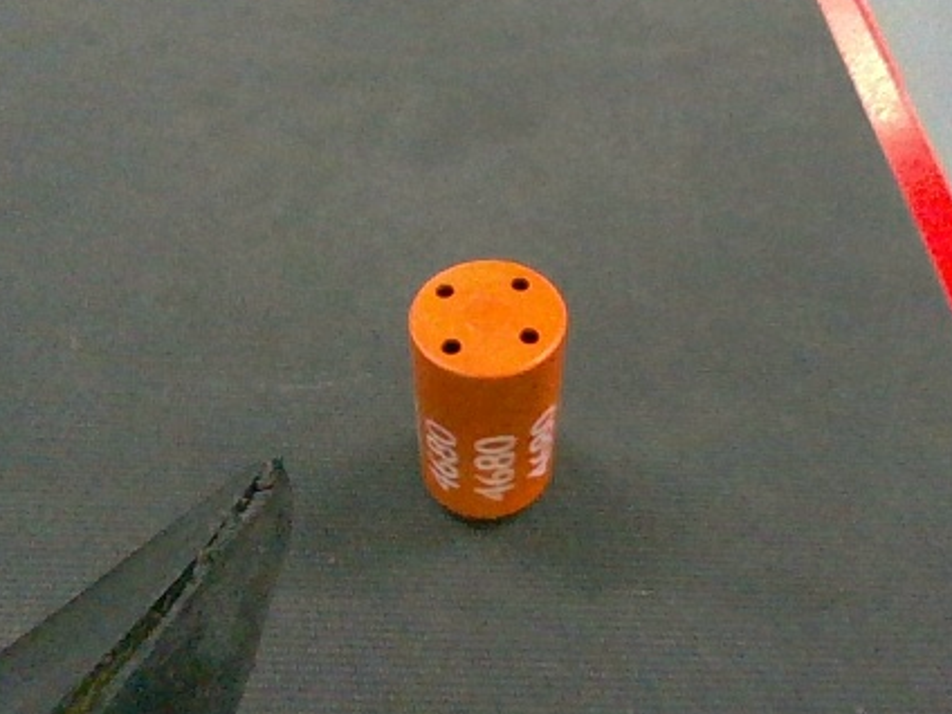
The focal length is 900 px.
Input: how wide the orange cylinder at (486, 319) is? (Unit: cm) A rough figure will do. Answer in JSON.
Output: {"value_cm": 4}
Input: what is distance of the orange cylinder at (486, 319) to the camera
(Unit: cm) A rough figure will do. Answer in JSON.
Output: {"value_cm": 25}
